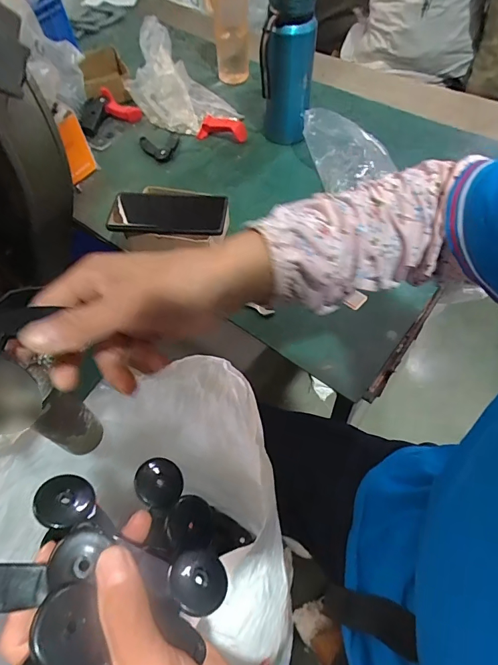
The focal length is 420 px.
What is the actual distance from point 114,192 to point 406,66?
1.81 metres

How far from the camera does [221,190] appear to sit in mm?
690

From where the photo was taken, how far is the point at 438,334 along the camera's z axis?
5.067ft

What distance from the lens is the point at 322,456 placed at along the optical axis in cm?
58.8

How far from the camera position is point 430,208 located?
1.037 feet

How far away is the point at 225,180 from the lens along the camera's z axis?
0.69 m

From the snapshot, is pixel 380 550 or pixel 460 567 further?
pixel 380 550

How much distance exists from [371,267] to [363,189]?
0.06 metres

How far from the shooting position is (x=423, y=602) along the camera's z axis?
334 millimetres

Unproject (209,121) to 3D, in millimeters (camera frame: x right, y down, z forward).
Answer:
(-69, -366, 727)

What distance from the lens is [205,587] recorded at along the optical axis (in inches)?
9.35

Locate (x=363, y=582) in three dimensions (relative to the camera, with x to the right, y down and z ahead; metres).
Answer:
(0.115, 0.250, 0.419)

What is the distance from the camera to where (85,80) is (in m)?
0.67

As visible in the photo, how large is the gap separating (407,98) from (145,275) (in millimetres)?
905

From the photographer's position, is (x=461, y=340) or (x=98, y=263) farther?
(x=461, y=340)

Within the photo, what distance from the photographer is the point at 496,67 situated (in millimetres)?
1656

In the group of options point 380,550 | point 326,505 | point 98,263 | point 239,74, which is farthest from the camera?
point 239,74

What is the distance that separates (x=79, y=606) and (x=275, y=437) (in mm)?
409

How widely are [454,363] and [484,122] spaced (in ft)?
3.21

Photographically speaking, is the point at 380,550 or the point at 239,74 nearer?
the point at 380,550

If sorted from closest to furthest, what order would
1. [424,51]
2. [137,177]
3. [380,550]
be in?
[380,550] < [137,177] < [424,51]

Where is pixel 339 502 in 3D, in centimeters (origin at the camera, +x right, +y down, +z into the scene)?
(12.3, 23.2, 57.2)

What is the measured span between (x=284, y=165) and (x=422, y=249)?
1.513 feet
